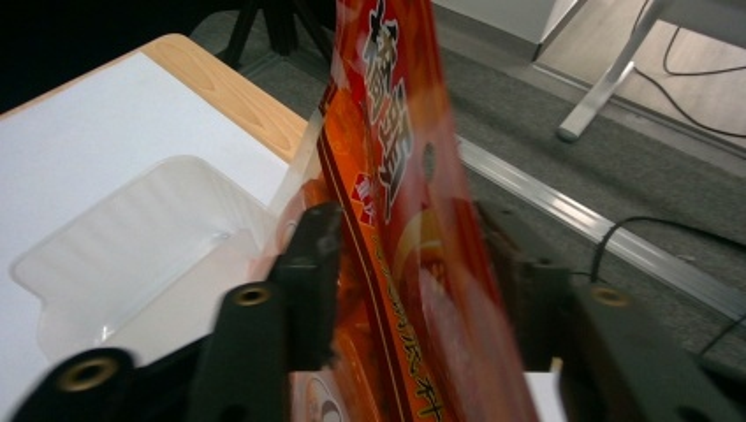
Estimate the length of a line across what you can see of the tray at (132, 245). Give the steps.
Actual size ≈ 16.0 cm
Opposite edges: (40, 342), (255, 199)
Size in the image = √((255 - 40)² + (342 - 199)²) = 258 px
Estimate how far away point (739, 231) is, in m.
1.073
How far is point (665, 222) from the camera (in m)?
1.084
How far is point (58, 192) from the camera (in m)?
0.358
